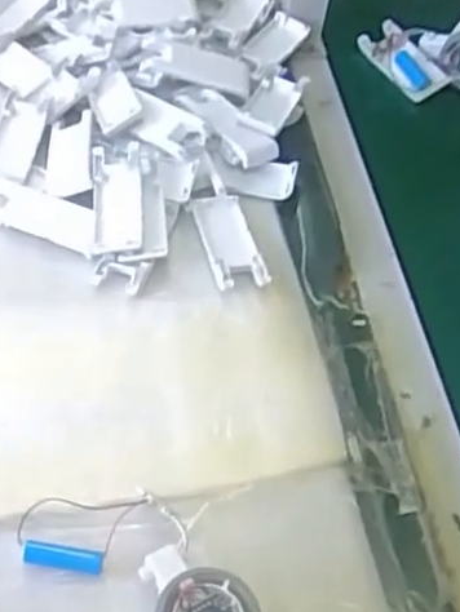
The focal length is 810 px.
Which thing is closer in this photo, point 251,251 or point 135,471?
point 135,471

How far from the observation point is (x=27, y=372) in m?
0.568

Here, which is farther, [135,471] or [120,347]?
[120,347]

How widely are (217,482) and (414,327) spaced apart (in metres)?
0.229

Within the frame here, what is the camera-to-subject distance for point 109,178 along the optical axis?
0.677m

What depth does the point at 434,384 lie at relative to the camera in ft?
2.066

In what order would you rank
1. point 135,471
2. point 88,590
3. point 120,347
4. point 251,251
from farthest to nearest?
point 251,251 → point 120,347 → point 135,471 → point 88,590

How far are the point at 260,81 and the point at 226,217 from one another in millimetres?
171

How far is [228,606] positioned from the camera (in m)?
0.437

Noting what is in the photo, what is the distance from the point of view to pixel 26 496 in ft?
1.669

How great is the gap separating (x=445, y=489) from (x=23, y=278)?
34.7cm

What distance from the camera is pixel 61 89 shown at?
74.7 cm

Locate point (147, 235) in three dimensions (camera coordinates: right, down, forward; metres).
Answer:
(-0.064, -0.054, 0.642)

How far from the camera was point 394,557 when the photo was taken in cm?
52.3

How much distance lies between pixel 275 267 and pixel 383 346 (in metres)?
0.106

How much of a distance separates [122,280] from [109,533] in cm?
21.0

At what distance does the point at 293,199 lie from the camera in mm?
736

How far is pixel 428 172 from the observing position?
0.848 meters

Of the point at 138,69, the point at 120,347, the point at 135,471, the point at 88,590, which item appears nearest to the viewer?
the point at 88,590

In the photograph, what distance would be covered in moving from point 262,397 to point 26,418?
0.168 m

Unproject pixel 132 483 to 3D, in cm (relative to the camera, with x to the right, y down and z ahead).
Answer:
(-6.4, 11.7, 52.3)

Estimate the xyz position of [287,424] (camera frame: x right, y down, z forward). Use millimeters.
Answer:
(40, 84, 571)
